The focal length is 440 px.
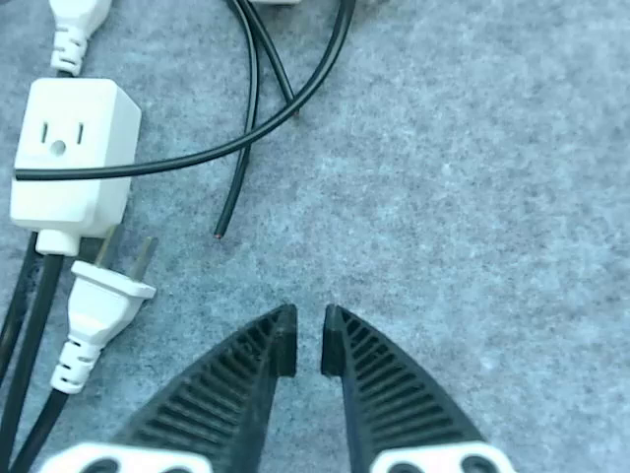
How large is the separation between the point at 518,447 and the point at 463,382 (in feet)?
0.075

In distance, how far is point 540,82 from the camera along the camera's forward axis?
5.72 inches

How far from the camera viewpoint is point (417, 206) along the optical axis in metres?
0.141

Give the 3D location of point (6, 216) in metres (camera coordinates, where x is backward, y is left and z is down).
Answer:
(-0.152, 0.110, -0.007)

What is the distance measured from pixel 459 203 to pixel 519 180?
20mm

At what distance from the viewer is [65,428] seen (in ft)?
0.450

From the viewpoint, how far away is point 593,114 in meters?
0.142

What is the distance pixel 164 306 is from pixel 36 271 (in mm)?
45

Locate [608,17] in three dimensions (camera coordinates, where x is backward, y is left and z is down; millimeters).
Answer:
(-148, -95, -74)

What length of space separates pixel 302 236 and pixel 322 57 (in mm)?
63

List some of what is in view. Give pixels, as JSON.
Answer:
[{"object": "thin black cable", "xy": [198, 159]}]

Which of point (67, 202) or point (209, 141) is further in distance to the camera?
point (209, 141)

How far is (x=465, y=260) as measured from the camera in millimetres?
137

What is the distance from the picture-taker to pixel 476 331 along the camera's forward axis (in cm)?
13.3

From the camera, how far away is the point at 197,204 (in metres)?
0.147

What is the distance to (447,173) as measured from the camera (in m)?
0.142

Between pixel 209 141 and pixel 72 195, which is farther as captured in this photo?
pixel 209 141
